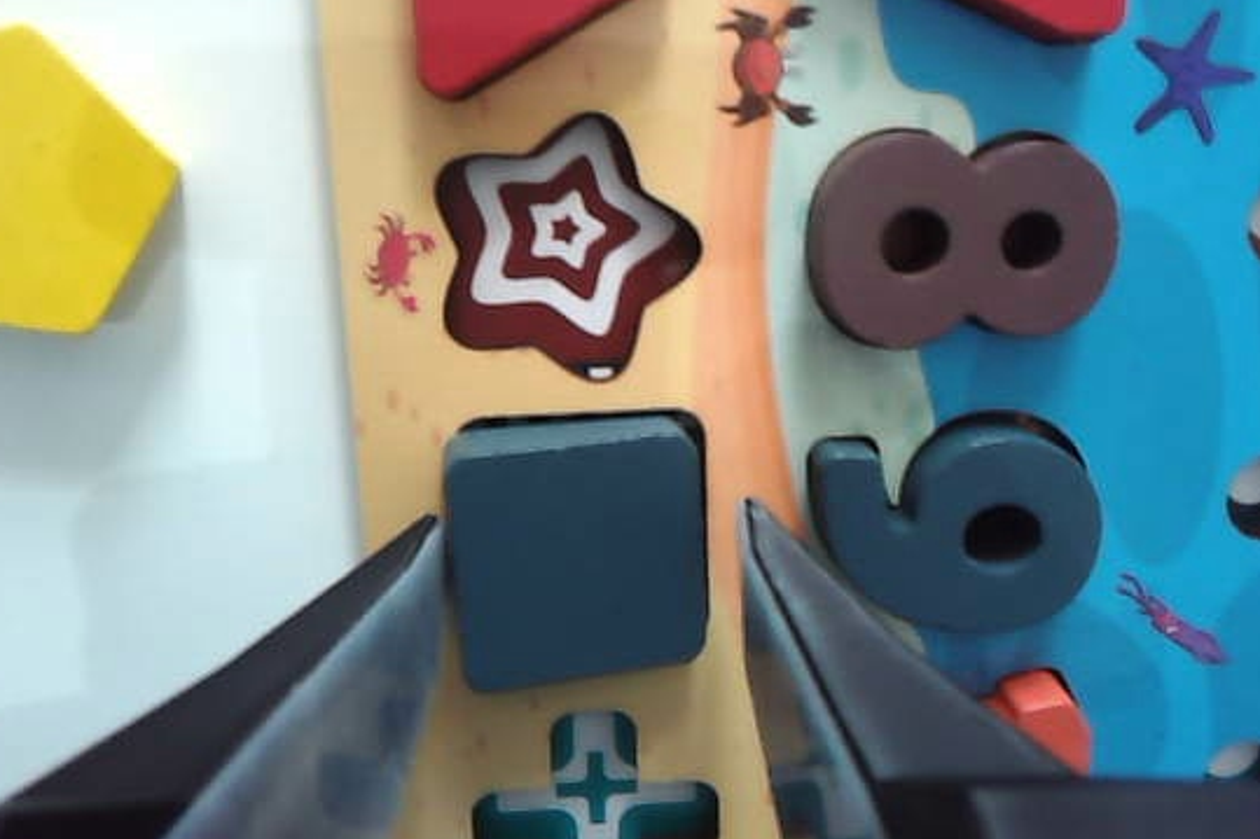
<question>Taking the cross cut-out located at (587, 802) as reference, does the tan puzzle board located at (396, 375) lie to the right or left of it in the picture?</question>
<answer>Left.</answer>
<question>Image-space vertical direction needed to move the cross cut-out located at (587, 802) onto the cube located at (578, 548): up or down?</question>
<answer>Up.</answer>
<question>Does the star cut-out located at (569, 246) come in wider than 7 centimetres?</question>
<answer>No.</answer>
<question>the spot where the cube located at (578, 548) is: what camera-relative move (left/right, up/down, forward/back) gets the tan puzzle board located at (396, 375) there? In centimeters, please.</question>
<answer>Right: 2.5 centimetres, down: 2.0 centimetres and back: 1.8 centimetres.</answer>
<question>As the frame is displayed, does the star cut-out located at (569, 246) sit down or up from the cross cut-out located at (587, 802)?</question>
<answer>Up.</answer>
